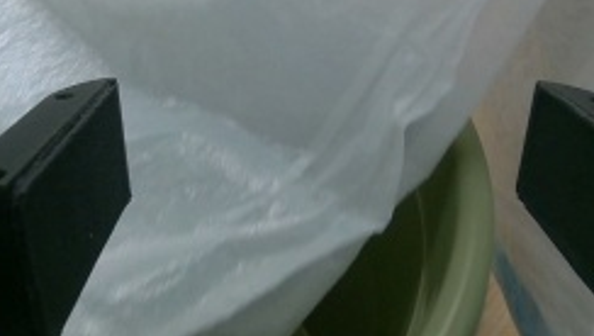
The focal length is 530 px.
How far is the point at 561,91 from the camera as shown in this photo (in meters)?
0.10

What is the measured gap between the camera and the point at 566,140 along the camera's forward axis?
0.10 metres

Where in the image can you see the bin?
[436, 273]

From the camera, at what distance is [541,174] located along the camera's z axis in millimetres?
105

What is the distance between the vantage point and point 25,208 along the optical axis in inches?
2.63

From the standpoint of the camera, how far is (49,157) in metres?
0.07

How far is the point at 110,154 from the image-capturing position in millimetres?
94

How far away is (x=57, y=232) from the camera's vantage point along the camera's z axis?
7.6cm
